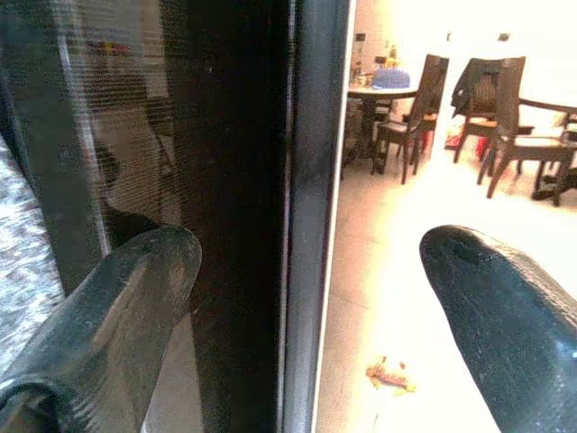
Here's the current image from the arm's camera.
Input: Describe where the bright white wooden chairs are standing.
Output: The chairs are dark brown, not white
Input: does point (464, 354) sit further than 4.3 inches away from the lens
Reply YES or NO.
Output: NO.
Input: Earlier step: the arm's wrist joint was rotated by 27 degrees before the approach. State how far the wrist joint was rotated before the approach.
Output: The wrist joint was rotated by 27 degrees.
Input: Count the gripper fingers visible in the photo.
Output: There are two gripper fingers visible.
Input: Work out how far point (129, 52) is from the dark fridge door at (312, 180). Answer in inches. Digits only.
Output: 3.1
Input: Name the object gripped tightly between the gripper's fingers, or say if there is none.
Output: None; the fingers are open
